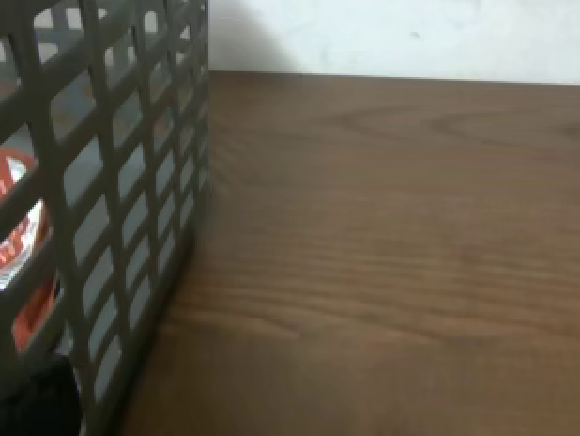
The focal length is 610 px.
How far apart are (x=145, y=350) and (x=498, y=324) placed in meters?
0.19

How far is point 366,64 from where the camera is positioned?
0.60 meters

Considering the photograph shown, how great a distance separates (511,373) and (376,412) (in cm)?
7.3

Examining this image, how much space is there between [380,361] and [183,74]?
0.18m

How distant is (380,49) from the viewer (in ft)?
1.93

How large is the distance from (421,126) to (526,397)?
0.918 ft

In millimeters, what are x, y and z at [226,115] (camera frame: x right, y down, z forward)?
(-55, -91, 544)

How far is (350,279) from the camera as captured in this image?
365 millimetres

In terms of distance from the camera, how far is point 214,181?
459 mm

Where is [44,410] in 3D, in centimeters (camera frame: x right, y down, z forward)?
(-3.5, 2.8, 9.5)

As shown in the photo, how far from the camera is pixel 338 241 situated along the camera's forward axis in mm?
394

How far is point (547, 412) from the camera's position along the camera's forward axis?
11.10 inches

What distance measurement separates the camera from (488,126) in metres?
0.51

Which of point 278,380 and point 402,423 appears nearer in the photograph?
point 402,423

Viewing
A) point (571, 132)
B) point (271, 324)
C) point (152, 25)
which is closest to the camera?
point (152, 25)

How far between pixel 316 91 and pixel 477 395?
359 mm

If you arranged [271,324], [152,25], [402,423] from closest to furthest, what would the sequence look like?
[152,25]
[402,423]
[271,324]

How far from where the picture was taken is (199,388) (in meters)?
0.31

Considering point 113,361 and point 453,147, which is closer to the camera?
point 113,361

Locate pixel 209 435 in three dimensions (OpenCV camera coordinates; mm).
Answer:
(-35, 97, 288)

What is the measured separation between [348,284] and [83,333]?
0.557 ft

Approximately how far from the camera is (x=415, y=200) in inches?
16.79
